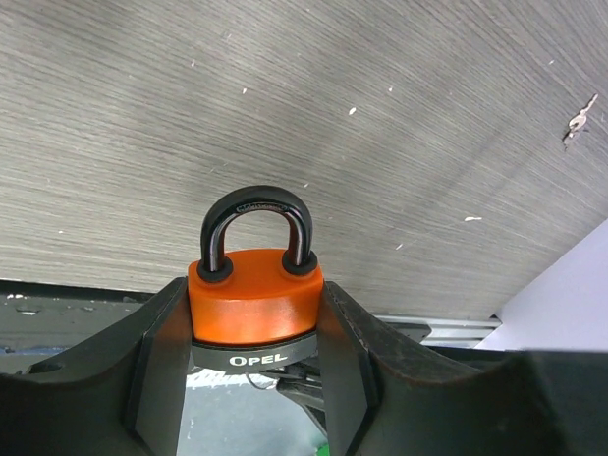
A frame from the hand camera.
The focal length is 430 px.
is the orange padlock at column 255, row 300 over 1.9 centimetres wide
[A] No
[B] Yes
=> B
